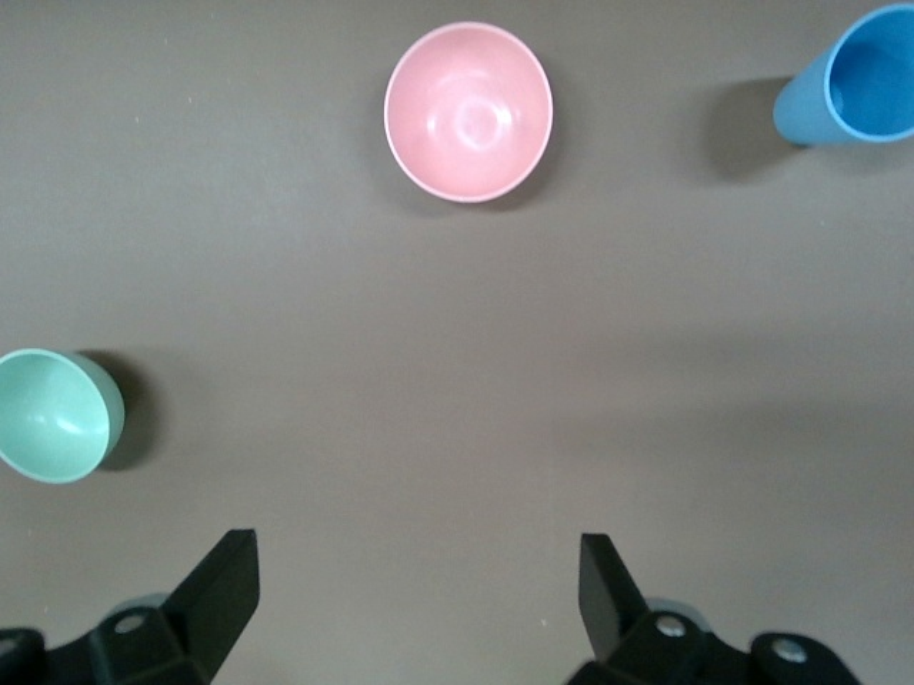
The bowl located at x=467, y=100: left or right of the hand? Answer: Right
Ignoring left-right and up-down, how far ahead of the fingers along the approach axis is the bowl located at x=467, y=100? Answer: ~34.2 cm
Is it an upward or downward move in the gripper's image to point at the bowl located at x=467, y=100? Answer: Up
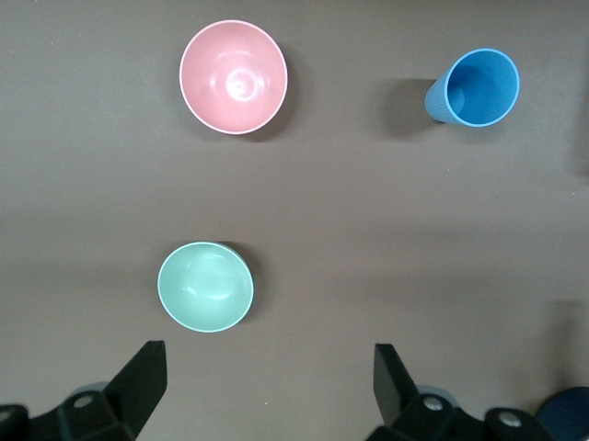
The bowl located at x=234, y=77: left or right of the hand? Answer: Left
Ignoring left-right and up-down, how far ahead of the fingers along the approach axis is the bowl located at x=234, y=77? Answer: ~34.7 cm
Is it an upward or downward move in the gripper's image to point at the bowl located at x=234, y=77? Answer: Up
